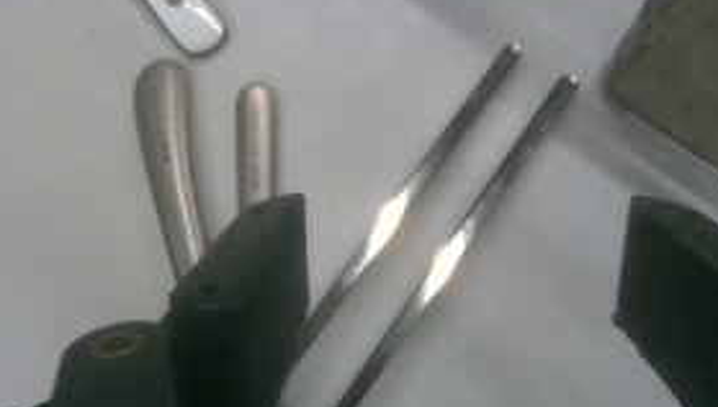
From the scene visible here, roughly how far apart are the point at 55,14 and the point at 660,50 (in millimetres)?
204

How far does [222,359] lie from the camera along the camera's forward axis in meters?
0.068

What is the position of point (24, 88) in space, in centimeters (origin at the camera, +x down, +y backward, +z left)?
(-4.0, -20.4, 11.5)

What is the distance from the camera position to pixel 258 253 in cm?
7.7

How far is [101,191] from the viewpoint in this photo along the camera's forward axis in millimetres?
192

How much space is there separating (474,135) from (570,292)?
0.059 m

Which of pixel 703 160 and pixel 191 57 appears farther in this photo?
pixel 191 57

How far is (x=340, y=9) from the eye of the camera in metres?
0.200

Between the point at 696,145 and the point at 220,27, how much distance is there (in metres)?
0.164

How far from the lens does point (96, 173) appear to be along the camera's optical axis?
7.62 inches

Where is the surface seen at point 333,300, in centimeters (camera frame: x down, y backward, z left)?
(3.0, -17.5, 0.7)

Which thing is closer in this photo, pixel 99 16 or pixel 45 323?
pixel 45 323

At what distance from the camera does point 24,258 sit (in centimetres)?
18.9

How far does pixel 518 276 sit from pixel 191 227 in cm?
10.4

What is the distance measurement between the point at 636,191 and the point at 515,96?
5.0cm

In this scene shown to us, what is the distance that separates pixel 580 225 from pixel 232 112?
121mm

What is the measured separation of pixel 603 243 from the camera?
170mm

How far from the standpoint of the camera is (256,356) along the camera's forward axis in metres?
0.071

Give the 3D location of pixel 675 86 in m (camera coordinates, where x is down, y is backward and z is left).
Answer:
(-0.033, -0.151, -0.090)

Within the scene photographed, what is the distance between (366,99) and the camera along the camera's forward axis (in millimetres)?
190
